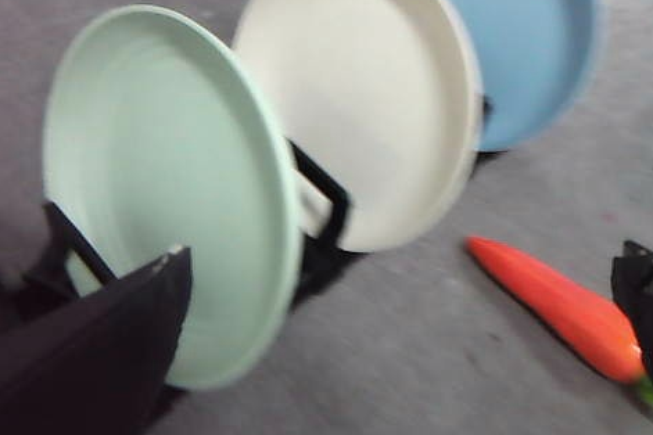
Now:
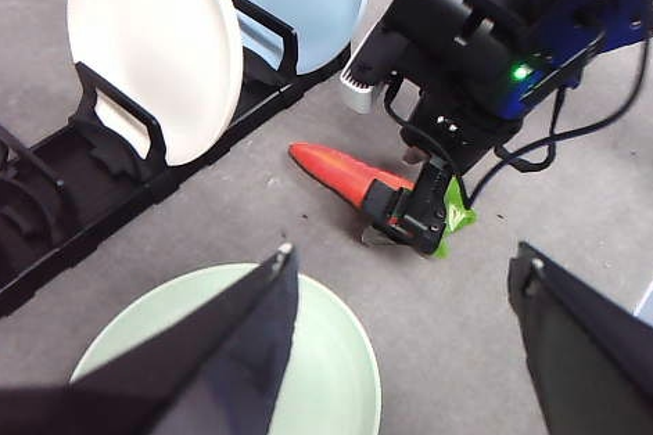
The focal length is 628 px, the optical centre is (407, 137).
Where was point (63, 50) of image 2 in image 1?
hidden
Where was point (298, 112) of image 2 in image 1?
[471, 196]
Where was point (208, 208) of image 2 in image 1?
[377, 310]
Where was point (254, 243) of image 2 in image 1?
[439, 367]
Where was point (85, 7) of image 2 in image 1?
[258, 45]
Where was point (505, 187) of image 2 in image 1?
out of view
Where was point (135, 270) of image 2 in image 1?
[295, 389]
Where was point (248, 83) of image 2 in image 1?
hidden
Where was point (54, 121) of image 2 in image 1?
hidden
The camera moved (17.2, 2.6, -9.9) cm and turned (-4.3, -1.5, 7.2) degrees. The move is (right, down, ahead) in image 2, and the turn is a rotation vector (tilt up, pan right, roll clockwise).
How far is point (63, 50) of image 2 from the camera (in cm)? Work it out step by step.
In image 1: hidden, so can't triangulate
Depth by eye: about 65.4 cm
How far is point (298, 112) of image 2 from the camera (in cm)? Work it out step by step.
In image 1: (471, 196)
Lens distortion: small
Without the rotation = (471, 196) rotated by (4.3, 1.5, -7.2) degrees = (491, 139)
Parallax in x = 491 - 298 = 193 px
Pixels from centre = 491 - 407 = 84 px
Depth = (focal length * move right - pixels from centre * move ahead) / parallax = (628 * 17.2 - 84 * (-9.9)) / 193 = (10801.6 - (-831.6)) / 193 = 11633.2 / 193 = 60.3 cm
